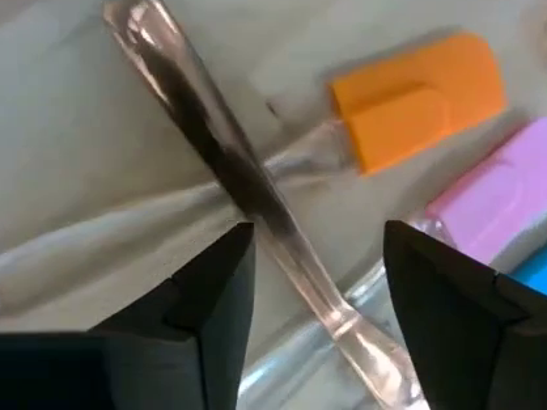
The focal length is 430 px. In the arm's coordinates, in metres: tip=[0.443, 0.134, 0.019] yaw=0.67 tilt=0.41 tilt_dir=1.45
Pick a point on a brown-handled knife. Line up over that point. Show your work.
Brown-handled knife: at (224, 161)
Spot straight below the gripper: (297, 225)
Gap right in the image ≈ -0.024 m
Gap up in the image ≈ 0.020 m
Image right, in the arm's axes = (cos(yaw), sin(yaw)) = (cos(0.67), sin(0.67)) = (0.784, 0.621)
Image up, in the arm's axes = (-sin(yaw), cos(yaw)) = (-0.621, 0.784)
Move = gap right × image right + gap up × image up = -0.024 × (0.784, 0.621) + 0.020 × (-0.621, 0.784) = (-0.031, 0.001) m
New position = tip + move = (0.443, 0.134) + (-0.031, 0.001) = (0.412, 0.135) m
Length of the move = √((-0.031)² + 0.001²) = 0.031 m
Lined up before moving (within 0.02 m)? 0.031 ≥ 0.02, so no
